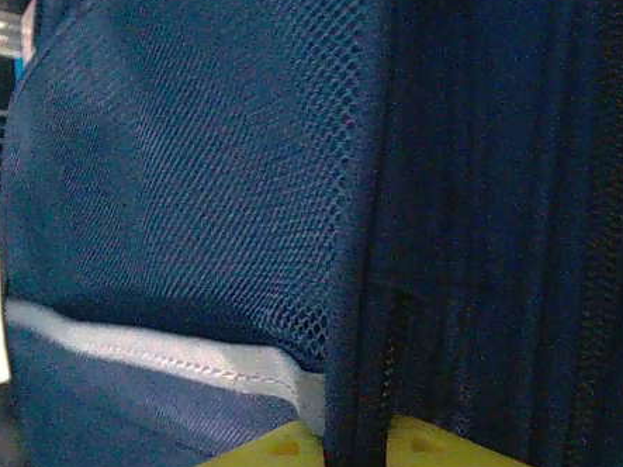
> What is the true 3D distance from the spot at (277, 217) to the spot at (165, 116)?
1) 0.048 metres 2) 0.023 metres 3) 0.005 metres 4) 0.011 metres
1)
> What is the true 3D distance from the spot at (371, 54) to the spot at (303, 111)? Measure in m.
0.017 metres
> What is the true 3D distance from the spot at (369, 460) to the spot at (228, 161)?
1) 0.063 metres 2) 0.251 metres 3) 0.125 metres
1)
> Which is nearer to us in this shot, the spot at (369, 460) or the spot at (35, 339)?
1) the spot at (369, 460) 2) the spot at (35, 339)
1)
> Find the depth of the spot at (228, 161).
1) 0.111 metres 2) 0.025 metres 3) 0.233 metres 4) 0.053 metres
1)
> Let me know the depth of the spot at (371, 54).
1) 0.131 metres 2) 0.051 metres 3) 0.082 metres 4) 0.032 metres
3)
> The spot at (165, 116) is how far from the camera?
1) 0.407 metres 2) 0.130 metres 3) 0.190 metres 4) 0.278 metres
2)
